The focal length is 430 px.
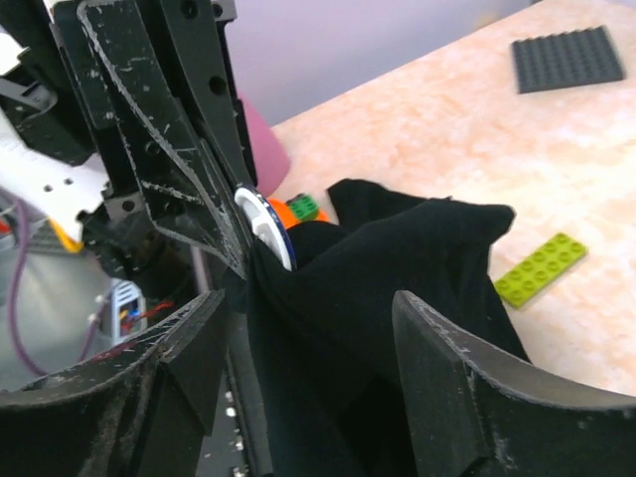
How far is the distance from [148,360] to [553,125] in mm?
590

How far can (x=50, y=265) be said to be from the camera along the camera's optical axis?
65.1cm

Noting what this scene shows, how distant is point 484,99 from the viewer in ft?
2.021

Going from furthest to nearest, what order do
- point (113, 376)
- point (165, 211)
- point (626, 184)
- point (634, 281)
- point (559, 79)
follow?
point (559, 79)
point (626, 184)
point (634, 281)
point (165, 211)
point (113, 376)

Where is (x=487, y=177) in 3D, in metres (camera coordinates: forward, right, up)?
(0.520, 0.206, 0.074)

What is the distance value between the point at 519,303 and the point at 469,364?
35.7cm

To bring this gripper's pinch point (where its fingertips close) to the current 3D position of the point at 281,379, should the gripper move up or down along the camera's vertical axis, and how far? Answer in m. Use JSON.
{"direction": "down", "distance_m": 0.028}

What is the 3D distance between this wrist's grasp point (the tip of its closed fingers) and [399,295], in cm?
3.2

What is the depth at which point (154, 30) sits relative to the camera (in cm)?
17.5

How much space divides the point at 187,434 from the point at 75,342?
1.687 feet

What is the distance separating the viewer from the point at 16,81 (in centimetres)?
29.2

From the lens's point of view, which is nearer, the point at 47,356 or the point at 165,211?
the point at 165,211

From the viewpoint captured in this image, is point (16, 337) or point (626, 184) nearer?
point (626, 184)

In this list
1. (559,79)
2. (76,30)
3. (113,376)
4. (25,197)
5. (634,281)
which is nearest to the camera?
(113,376)

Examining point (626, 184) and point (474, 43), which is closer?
point (626, 184)

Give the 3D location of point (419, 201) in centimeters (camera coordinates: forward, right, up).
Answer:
(51.9, 12.3, 4.5)

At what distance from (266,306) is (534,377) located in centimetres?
9.5

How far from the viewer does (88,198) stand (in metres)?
0.427

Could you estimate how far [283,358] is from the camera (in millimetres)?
150

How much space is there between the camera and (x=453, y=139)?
1.907 feet

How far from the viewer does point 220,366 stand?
13.9 centimetres

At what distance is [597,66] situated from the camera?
58.2cm

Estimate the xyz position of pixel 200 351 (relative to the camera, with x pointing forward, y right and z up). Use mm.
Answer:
(115, -32, -30)

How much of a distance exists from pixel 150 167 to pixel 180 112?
38 millimetres

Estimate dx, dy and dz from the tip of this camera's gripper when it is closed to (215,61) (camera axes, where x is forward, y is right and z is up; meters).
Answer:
(0.032, -0.040, 0.096)

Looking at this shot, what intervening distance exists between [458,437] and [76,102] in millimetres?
299

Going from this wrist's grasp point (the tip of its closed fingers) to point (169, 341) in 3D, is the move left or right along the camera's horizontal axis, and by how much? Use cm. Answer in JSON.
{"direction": "left", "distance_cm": 3.0}
